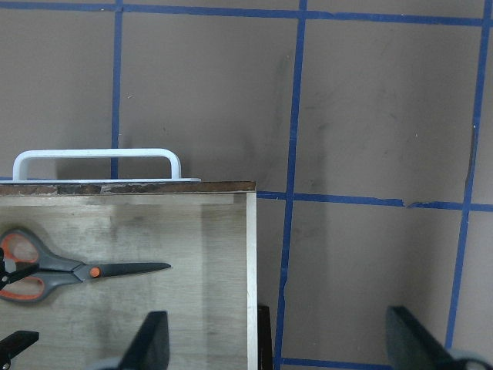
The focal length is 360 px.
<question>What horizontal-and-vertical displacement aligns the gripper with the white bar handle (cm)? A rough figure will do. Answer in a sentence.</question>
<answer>You'd go 24 centimeters left and 6 centimeters up.</answer>
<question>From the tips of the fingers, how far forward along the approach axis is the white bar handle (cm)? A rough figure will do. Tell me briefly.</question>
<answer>Estimated 21 centimeters.</answer>
